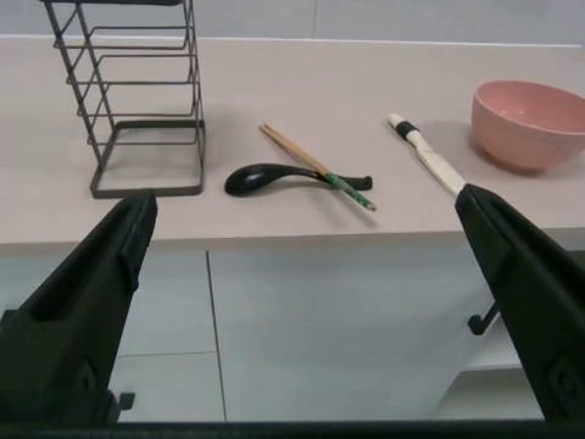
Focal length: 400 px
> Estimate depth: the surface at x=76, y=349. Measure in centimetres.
7.4 centimetres.
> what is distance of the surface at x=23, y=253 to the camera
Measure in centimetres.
36.2 centimetres.
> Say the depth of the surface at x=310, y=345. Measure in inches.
21.4 inches.
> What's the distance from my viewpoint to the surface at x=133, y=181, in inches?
16.9 inches.
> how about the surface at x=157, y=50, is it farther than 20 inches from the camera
Yes.
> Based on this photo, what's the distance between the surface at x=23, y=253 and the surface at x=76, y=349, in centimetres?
35.6 centimetres.
